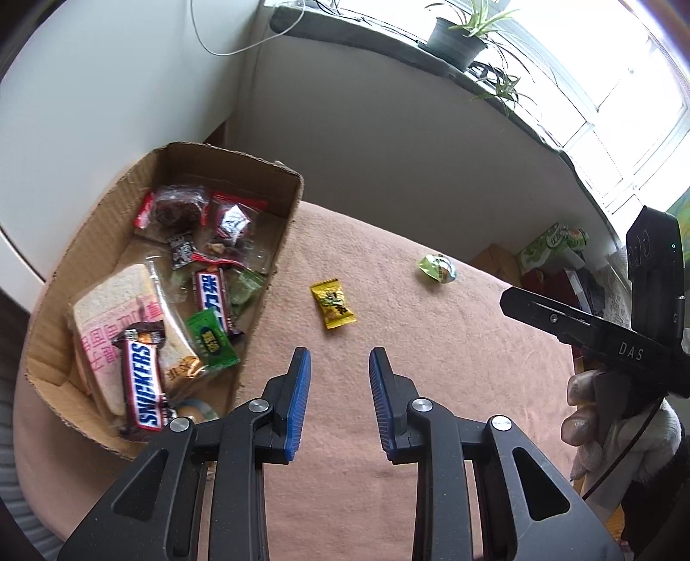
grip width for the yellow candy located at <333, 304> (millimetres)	26
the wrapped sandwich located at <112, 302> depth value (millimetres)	145
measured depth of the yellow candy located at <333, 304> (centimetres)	24.4
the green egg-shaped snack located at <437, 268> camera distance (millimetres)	304
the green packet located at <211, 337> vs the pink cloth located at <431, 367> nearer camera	green packet
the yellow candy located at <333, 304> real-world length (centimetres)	4.7
